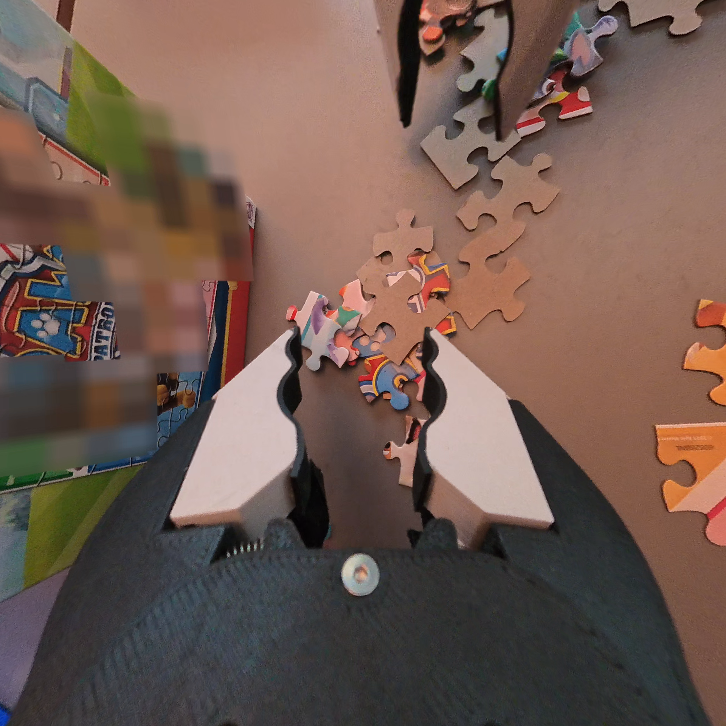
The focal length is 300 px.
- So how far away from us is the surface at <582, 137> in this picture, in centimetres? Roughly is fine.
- approximately 15 centimetres
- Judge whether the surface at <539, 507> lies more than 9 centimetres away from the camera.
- no
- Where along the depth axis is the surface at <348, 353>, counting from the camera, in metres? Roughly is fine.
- approximately 0.17 metres
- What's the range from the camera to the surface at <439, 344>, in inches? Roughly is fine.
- approximately 5 inches
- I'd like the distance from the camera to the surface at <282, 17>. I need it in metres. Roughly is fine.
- approximately 0.20 metres
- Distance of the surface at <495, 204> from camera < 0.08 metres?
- no
